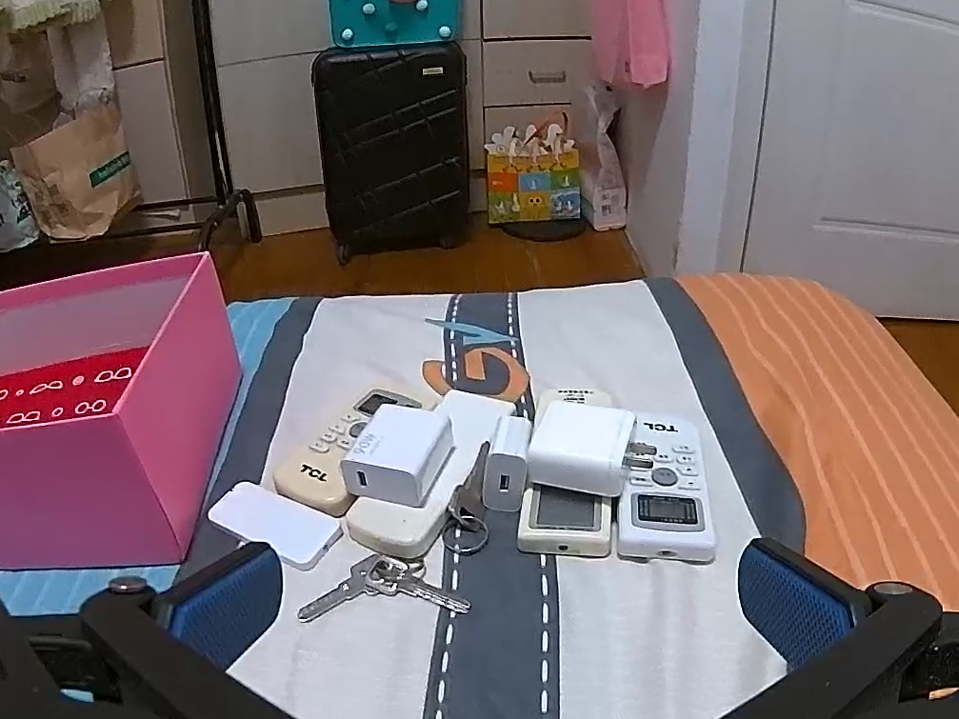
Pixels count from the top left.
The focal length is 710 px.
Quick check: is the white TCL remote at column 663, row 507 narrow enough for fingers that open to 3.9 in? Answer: Yes.
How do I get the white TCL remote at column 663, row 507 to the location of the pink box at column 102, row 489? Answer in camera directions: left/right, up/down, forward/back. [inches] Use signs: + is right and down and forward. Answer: -11.7, -0.4, -2.0
